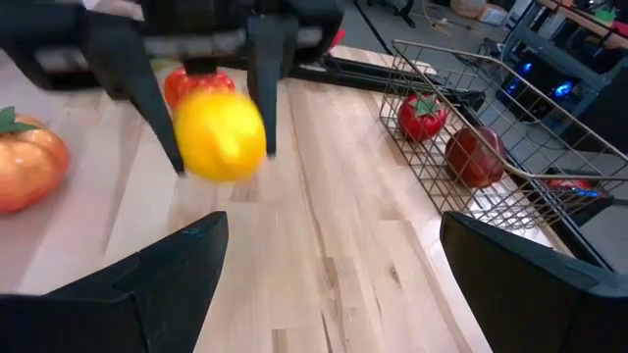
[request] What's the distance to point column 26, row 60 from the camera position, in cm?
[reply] Approx. 16.3 cm.
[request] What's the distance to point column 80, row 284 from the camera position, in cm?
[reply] Approx. 6.1 cm.
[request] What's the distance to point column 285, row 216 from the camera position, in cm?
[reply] Approx. 33.5 cm.
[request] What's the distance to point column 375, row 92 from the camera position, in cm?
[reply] Approx. 59.9 cm.
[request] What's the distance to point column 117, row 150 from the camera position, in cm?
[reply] Approx. 33.6 cm.
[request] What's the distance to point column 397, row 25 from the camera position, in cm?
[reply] Approx. 378.9 cm.
